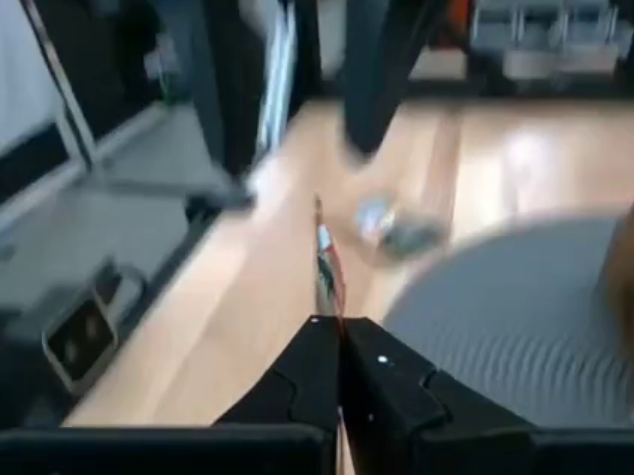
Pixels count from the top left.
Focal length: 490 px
Question: How much distance lies between the spot at 42,342 and the spot at 376,254, point to point (centimetres)? Digits only.
Answer: 21.2

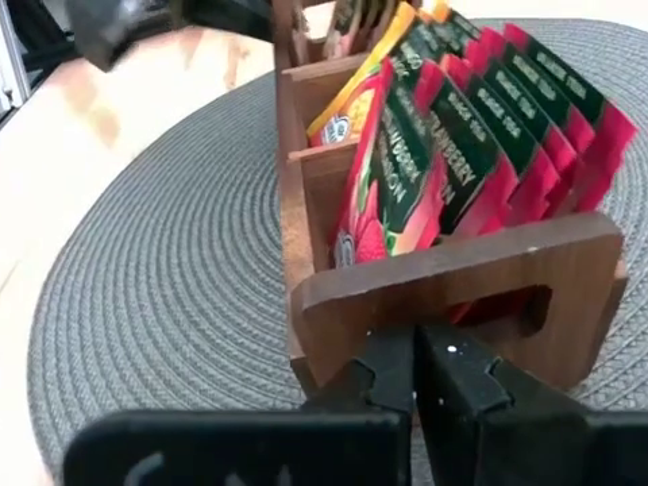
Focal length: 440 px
Question: How much distance lies between the spot at 451,434 and the spot at 623,62, point to point (centimetres)? Digits only.
Answer: 26.0

